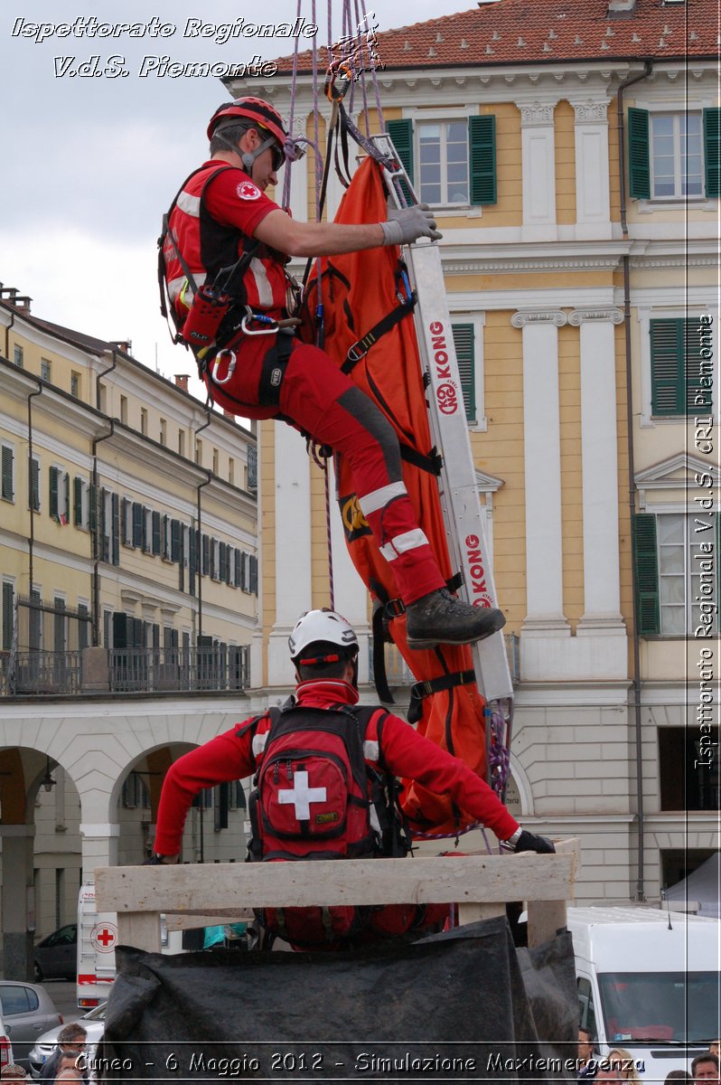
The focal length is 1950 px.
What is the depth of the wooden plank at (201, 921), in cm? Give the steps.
Edges: (165, 922), (253, 914)
True size ~ 30.2 cm
Size in pixels = sqrt((253 - 165)**2 + (922 - 914)**2) = 88 px
Depth = focal length * true size / size in pixels = 1950 * 30.2 / 88 = 669.2 cm
